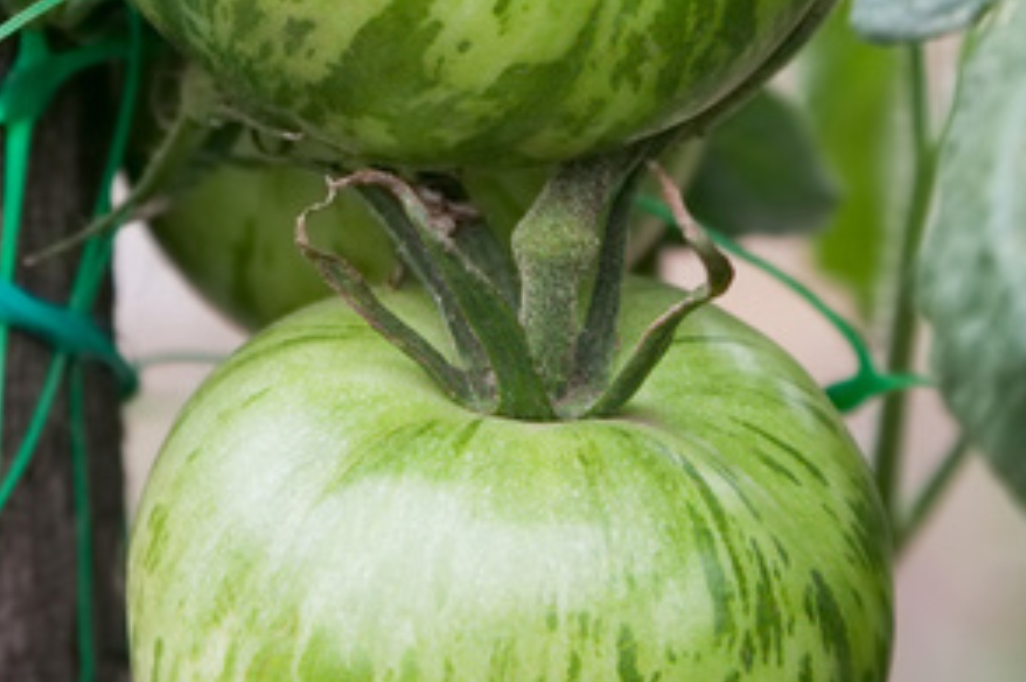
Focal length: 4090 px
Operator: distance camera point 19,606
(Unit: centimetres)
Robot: It's roughly 40.6 centimetres from the lens.
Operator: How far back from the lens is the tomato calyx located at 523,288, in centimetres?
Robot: Roughly 36.2 centimetres.
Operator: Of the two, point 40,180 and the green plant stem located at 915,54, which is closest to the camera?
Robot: I'd say point 40,180.
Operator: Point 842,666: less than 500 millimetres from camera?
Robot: Yes.
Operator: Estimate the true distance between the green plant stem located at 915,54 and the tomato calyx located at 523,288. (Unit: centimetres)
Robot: About 12.2 centimetres, straight-line.
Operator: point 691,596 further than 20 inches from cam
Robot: No.
